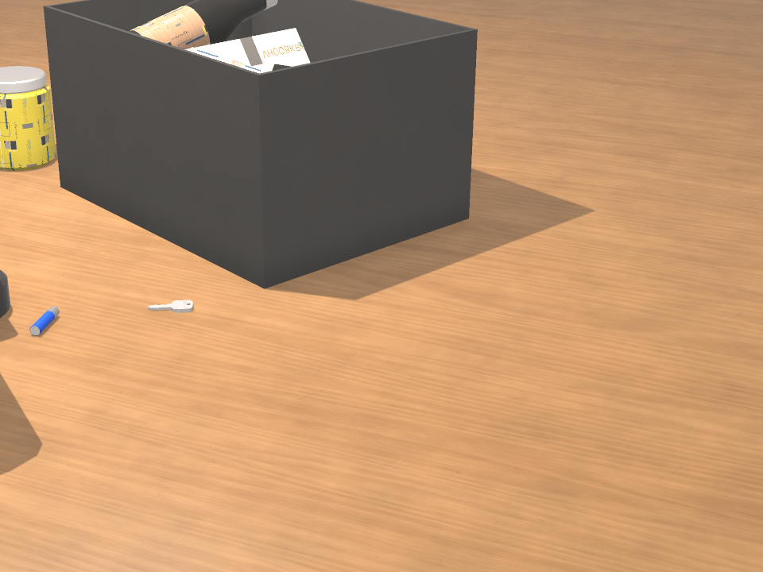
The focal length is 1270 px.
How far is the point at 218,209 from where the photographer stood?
4.269ft

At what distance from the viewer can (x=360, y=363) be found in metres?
1.136

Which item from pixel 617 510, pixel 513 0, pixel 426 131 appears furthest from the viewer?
pixel 513 0

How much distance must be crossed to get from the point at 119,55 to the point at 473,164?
498 millimetres

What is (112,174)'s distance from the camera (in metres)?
1.443

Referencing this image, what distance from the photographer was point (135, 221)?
143.4 cm

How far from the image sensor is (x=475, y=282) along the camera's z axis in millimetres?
1302

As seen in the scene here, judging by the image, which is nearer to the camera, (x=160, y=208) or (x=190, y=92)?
(x=190, y=92)

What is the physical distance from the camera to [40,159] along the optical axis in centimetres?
160.0

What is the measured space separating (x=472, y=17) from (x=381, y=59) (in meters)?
1.201

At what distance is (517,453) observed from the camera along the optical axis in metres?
1.001

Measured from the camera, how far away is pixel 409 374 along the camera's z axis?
1.118 meters

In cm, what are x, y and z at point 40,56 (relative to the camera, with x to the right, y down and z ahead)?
(-57.3, -38.6, 212.9)

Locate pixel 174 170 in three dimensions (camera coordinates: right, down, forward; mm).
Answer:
(-219, -122, 1344)

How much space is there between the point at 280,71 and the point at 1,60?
3.446ft

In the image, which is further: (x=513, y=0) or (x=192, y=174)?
(x=513, y=0)

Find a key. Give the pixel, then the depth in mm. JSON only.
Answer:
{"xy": [175, 306], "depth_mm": 1231}

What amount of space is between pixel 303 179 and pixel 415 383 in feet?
0.903
